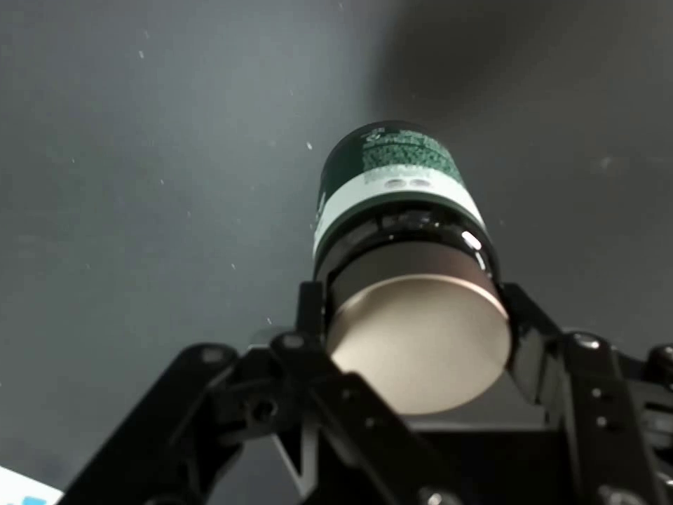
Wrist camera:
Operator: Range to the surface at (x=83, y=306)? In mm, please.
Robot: 430 mm.
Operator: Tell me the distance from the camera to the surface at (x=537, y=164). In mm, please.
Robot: 344 mm.
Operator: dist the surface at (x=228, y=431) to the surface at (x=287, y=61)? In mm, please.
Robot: 261 mm.
